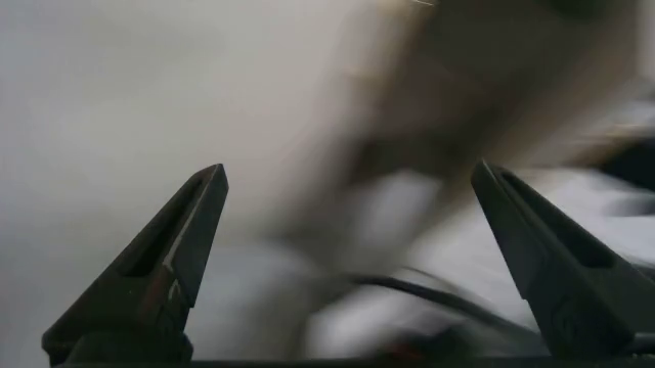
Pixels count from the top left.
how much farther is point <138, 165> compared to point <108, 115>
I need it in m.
My estimate is 0.068 meters.
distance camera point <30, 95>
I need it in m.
Close to 0.227 meters.
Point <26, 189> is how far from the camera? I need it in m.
The camera is 0.282 meters from point <26, 189>.
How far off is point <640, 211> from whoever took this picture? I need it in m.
Point <640, 211> sits about 0.588 meters away.
